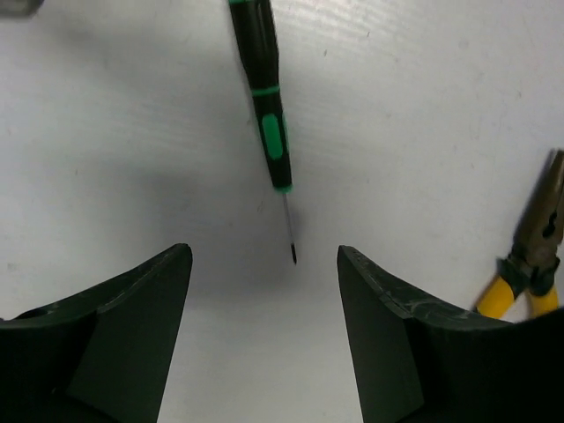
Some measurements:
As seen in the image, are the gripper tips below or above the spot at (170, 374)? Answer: above
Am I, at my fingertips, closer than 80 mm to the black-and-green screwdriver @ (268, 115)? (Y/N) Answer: Y
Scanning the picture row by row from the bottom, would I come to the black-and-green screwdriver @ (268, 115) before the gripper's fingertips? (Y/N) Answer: N
